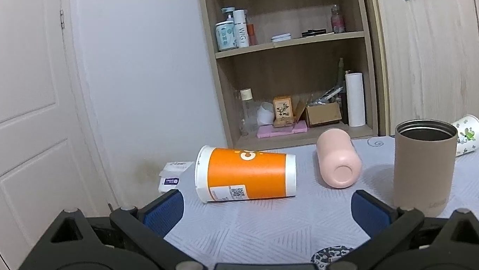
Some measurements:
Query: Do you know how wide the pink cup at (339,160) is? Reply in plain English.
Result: Looks like 0.058 metres.
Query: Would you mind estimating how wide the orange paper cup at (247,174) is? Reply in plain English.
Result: About 0.071 metres, judging by the image.
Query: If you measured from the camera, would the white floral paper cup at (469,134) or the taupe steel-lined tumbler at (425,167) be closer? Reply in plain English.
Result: Looks like the taupe steel-lined tumbler.
